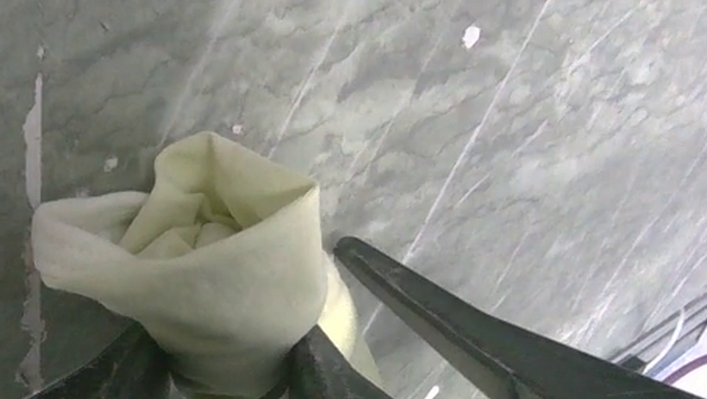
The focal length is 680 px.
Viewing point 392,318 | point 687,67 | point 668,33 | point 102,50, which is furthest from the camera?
point 687,67

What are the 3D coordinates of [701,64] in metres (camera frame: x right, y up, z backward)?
(0.150, 0.058, -0.322)

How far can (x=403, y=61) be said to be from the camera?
0.169m

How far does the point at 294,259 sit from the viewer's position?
0.110 m

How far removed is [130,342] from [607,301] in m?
0.347

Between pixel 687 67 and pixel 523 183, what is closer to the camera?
pixel 523 183

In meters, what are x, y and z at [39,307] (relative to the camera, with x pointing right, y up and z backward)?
(-0.060, -0.021, -0.122)

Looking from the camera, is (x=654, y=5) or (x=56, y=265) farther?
(x=654, y=5)

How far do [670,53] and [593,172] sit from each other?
0.174ft

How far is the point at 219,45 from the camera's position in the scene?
0.126 m

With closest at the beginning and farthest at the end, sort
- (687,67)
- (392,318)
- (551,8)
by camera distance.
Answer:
1. (551,8)
2. (392,318)
3. (687,67)

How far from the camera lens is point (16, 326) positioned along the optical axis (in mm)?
120

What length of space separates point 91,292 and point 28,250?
0.052ft

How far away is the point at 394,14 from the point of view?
0.159 m

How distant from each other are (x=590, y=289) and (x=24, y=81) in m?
0.329

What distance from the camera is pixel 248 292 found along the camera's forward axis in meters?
0.109

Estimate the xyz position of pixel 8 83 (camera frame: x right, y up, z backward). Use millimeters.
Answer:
(-54, 18, -100)

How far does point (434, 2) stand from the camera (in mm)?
167

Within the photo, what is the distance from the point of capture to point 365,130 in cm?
17.1

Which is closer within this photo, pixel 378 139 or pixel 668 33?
pixel 378 139

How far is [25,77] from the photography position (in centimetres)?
10.1

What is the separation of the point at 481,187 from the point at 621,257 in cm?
18.8

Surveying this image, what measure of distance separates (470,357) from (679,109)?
227 mm
